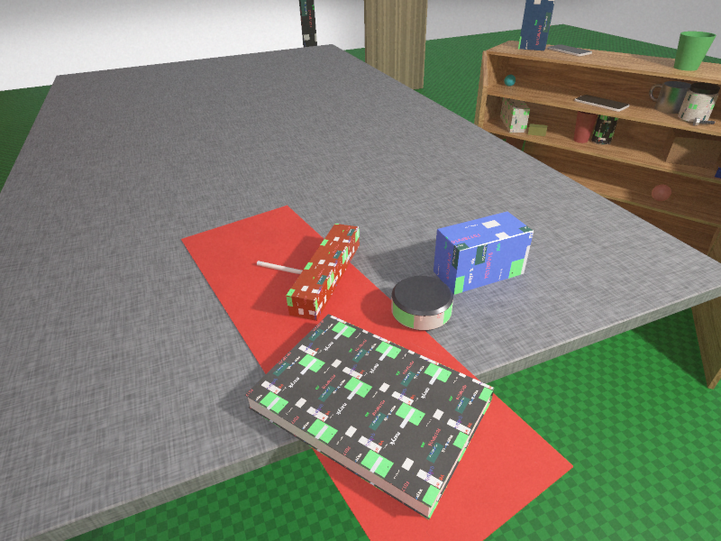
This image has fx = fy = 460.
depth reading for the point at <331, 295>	69.2 cm
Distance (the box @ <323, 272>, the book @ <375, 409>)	23.9 cm
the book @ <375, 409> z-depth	50.2 cm
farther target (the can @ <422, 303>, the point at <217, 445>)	The can @ <422, 303>
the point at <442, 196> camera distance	93.7 cm
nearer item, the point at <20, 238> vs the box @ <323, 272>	The box @ <323, 272>
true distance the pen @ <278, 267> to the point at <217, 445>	31.2 cm
